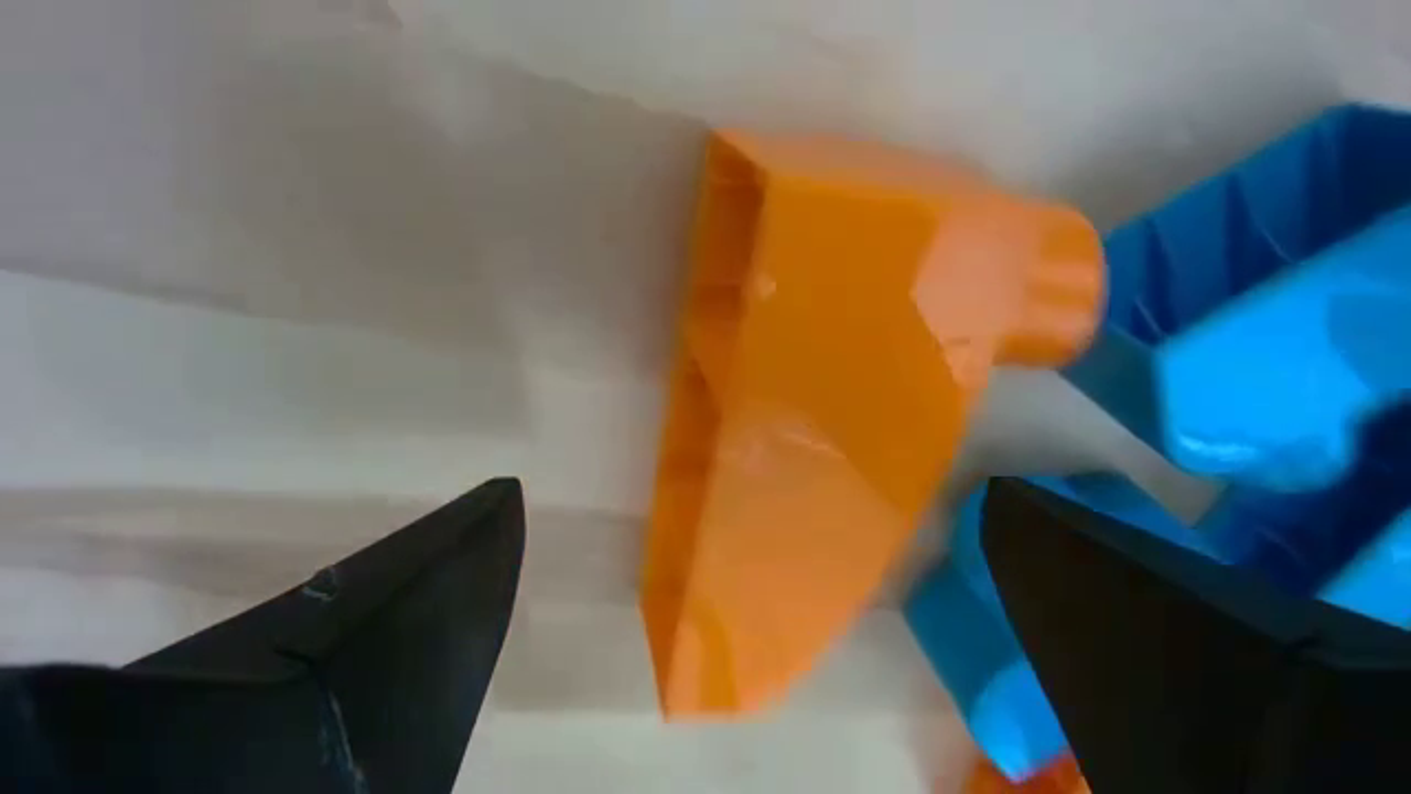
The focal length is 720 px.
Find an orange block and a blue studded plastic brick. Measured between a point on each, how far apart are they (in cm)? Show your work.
Orange block: pixel (889, 276), depth ≈ 9.0 cm
Blue studded plastic brick: pixel (1246, 360), depth ≈ 11.1 cm
Offset in the image plane ≈ 6.2 cm
Depth offset = 11.1 - 9.0 = 2.1 cm
Total distance = √(offset in the image plane² + depth offset²) = √(6.2² + 2.1²) = 6.5 cm
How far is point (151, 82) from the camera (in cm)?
9.0
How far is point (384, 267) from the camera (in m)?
0.107
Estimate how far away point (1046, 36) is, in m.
0.110
